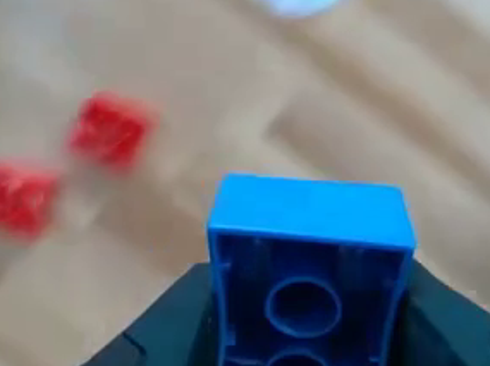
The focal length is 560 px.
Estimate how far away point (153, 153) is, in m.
0.287
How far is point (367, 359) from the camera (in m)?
0.090
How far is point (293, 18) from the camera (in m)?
0.291
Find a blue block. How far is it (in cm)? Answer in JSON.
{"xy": [310, 237], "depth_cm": 8.2}
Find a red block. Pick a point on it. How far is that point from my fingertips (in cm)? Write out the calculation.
Where the fingertips would meet: at (293, 285), depth ≈ 10.9 cm
Red block: at (116, 121), depth ≈ 28.1 cm
Ahead = object depth − fingertip depth = 28.1 − 10.9 = 17.2 cm
Right of the fingertips ≈ -7.3 cm
Down from the fingertips ≈ -5.3 cm
Straight-line distance = √(ahead² + right² + down²) = √(17.2² + (-7.3)² + (-5.3)²) = 19.4 cm
